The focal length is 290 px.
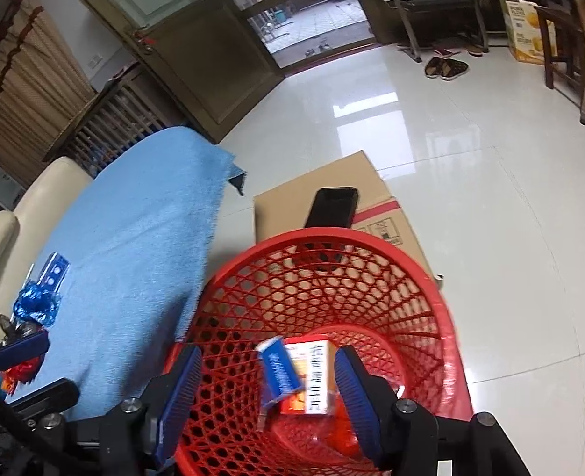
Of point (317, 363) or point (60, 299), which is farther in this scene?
point (60, 299)

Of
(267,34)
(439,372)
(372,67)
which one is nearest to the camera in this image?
(439,372)

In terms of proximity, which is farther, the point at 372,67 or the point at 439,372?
the point at 372,67

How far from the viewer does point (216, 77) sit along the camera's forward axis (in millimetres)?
1844

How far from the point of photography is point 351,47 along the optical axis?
2.149 m

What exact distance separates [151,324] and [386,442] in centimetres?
21.9

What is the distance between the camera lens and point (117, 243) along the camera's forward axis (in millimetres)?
337

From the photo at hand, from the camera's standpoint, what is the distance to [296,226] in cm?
46.5

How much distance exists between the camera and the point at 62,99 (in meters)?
2.168

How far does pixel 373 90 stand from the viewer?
1544 millimetres

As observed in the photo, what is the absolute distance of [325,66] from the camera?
2110mm

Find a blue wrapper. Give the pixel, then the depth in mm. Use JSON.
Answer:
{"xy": [278, 376], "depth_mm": 263}

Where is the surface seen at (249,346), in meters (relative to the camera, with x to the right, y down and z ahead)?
(-0.046, 0.118, 0.295)

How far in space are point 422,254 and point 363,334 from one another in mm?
132

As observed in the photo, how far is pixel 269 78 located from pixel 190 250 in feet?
7.818

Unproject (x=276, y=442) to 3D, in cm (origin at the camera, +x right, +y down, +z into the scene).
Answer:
(-1.2, 20.5, 23.8)

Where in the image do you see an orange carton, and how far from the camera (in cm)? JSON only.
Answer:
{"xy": [310, 383], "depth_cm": 25.6}

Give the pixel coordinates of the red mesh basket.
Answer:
(443, 318)

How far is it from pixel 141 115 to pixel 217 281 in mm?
2210

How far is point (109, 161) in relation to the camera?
2.231 metres
